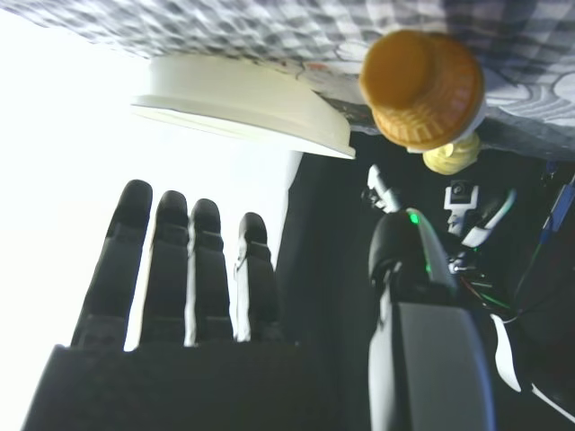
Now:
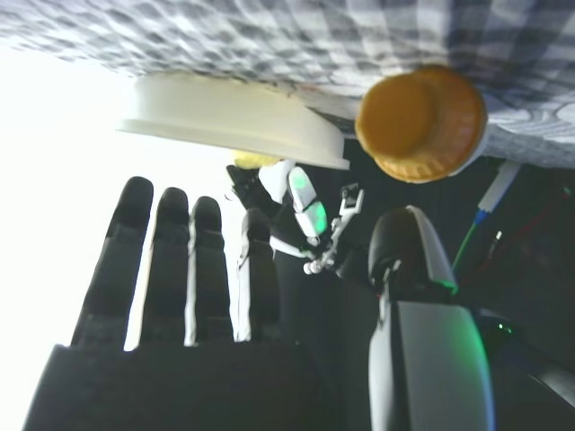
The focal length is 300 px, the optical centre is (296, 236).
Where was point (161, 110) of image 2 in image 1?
[174, 86]
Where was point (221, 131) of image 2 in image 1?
[231, 107]
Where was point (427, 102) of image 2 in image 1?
[424, 55]
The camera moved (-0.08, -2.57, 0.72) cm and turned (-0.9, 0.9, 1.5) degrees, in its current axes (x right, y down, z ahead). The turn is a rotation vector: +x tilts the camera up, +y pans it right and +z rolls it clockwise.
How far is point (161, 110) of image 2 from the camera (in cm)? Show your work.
In image 1: (174, 86)
Lens distortion: small
With the camera's turn undone = (174, 86) rotated by (0.9, -0.9, -1.5) degrees = (163, 82)
Shift in y = 82 - 110 = -28 px
Pixels from centre = 82 - 236 = -154 px
Depth = (focal length × move down - pixels from centre × move ahead) / shift = (300 × (-2.57) - (-154) × 0.72) / (-28) = (-771 - (-110.88)) / (-28) = -660.12 / (-28) = 23.6 cm
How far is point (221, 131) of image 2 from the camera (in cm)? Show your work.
In image 1: (231, 107)
Lens distortion: small
With the camera's turn undone = (231, 107) rotated by (0.9, -0.9, -1.5) degrees = (222, 103)
Shift in y = 103 - 131 = -28 px
Pixels from centre = 103 - 236 = -133 px
Depth = (focal length × move down - pixels from centre × move ahead) / shift = (300 × (-2.57) - (-133) × 0.72) / (-28) = (-771 - (-95.76)) / (-28) = -675.24 / (-28) = 24.1 cm
